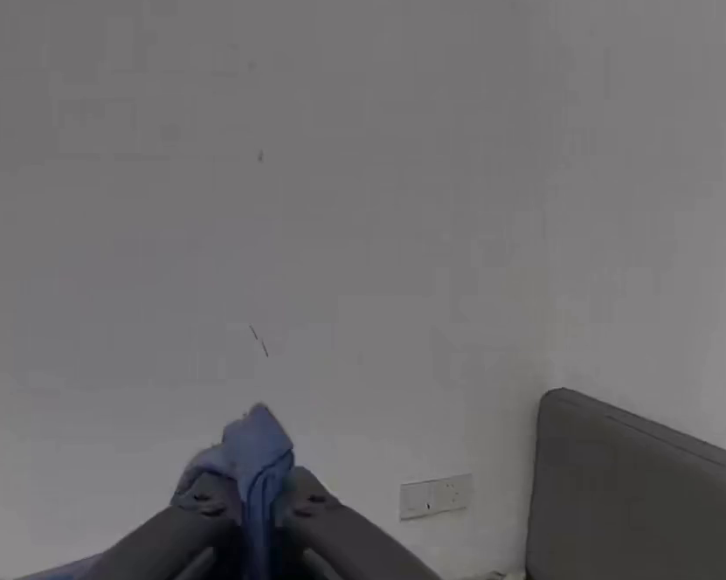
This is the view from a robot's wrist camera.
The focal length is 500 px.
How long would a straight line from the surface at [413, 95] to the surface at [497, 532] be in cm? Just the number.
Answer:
105.4
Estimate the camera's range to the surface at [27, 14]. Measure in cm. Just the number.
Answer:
87.2
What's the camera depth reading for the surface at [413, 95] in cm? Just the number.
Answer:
104.6
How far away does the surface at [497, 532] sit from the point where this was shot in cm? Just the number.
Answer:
114.8
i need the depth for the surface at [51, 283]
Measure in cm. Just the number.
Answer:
92.3
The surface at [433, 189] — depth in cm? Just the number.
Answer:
106.5
